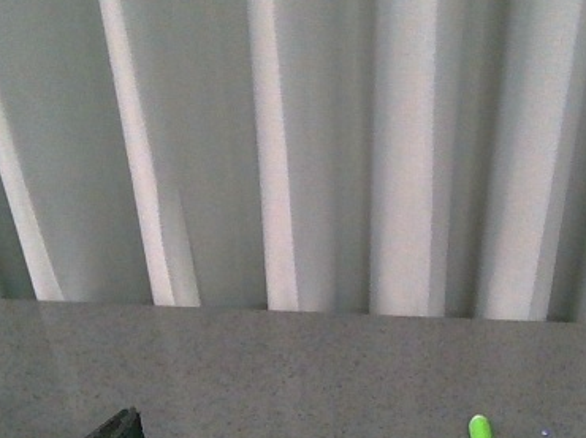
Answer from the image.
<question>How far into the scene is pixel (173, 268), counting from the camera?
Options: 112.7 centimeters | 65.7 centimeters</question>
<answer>65.7 centimeters</answer>
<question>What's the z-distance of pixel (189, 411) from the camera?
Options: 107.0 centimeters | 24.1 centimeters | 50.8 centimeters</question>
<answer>50.8 centimeters</answer>
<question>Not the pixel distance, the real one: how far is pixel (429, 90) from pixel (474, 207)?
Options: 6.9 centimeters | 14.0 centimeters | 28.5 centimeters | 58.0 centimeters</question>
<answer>14.0 centimeters</answer>
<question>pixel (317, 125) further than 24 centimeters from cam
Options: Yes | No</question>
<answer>Yes</answer>
